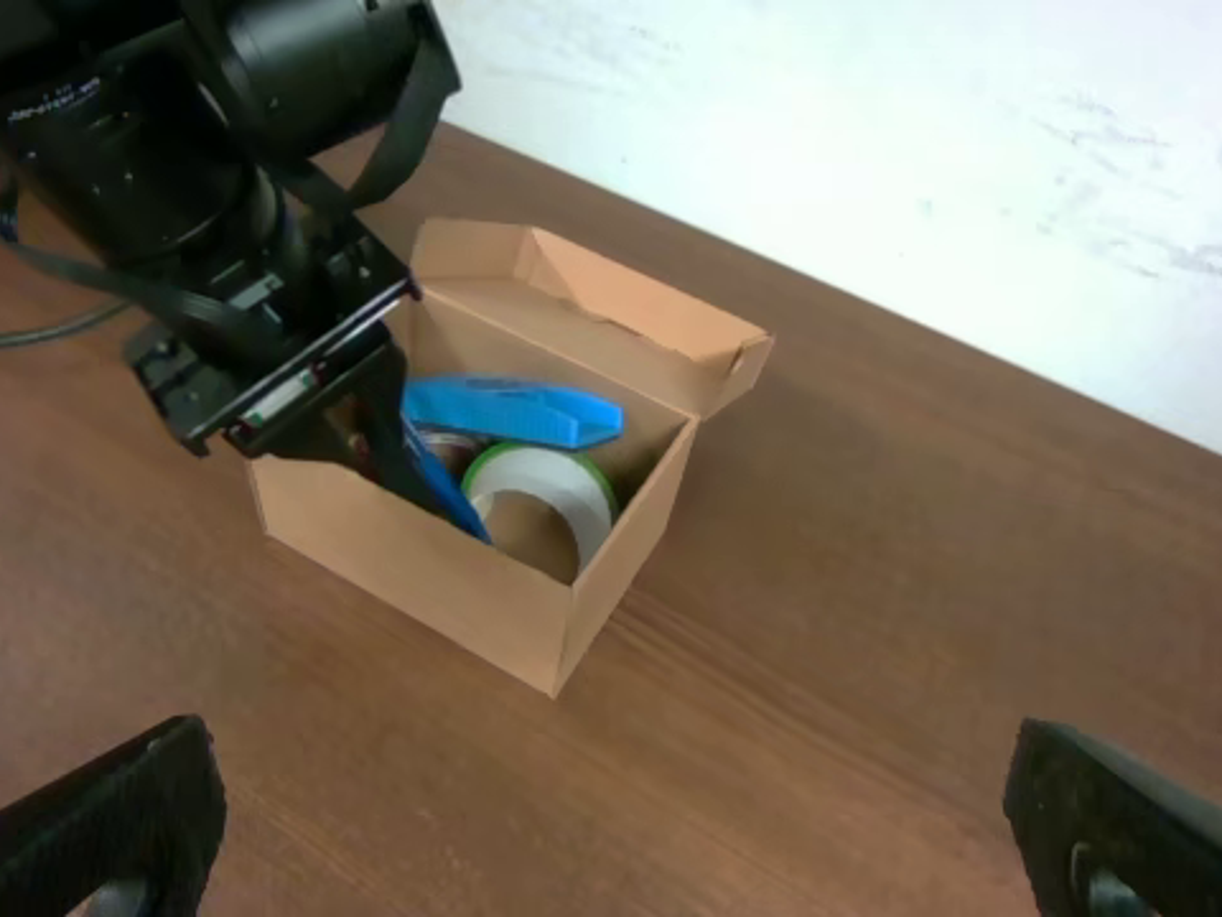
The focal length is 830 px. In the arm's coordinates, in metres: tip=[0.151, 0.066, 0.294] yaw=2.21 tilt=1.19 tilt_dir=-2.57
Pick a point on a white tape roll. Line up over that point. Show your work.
White tape roll: pixel (553, 475)
Where the gripper would land: below the picture
Gap right in the picture ≈ 0.000 m
Gap up in the picture ≈ 0.267 m
Picture right, in the arm's axes = (cos(yaw), sin(yaw)) = (cos(2.21), sin(2.21)) = (-0.597, 0.803)
Picture up, in the arm's axes = (-sin(yaw), cos(yaw)) = (-0.803, -0.597)
Move = gap right * picture right + gap up * picture up = 0.000 * (-0.597, 0.803) + 0.267 * (-0.803, -0.597) = (-0.214, -0.159) m
Target = tip + move = (0.151, 0.066) + (-0.214, -0.159) = (-0.063, -0.093) m
Length of the move = sqrt((-0.214)^2 + (-0.159)^2) = 0.267 m
Lined up before moving (within 0.02 m)? 0.267 >= 0.02, so no
